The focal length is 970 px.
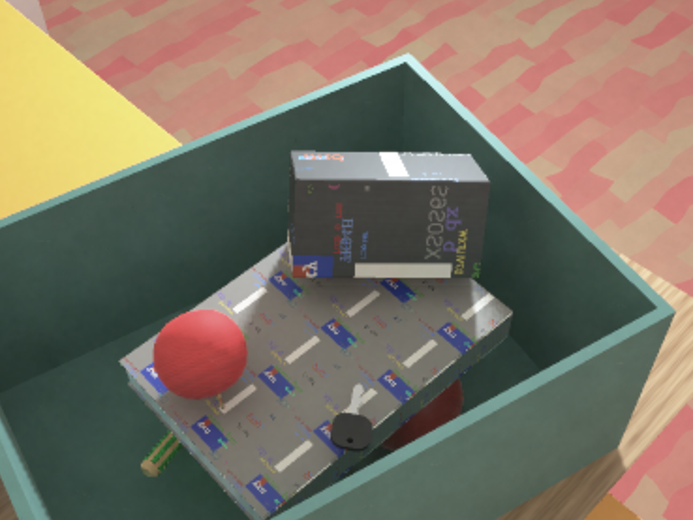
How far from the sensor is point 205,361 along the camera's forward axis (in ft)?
1.95

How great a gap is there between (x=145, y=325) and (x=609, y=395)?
0.38m

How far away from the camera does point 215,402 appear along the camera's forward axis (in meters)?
0.64

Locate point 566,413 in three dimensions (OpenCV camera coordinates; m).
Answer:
(0.142, 0.100, 0.628)

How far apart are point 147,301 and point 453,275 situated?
0.27m

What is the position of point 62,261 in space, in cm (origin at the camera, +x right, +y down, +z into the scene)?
(-20.9, 0.1, 71.2)

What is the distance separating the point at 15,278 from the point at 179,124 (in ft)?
4.03

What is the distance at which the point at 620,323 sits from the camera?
65.3 cm

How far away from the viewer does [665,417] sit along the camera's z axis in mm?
753

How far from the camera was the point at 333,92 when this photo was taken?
747 millimetres

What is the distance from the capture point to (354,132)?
0.79 m

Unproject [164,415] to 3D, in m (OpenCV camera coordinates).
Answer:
(-0.123, 0.106, 0.652)

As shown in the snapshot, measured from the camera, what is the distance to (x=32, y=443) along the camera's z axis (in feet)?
2.42

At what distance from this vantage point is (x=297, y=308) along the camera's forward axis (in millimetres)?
680

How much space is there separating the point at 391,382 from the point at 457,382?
77 millimetres

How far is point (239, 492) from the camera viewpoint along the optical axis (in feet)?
1.95
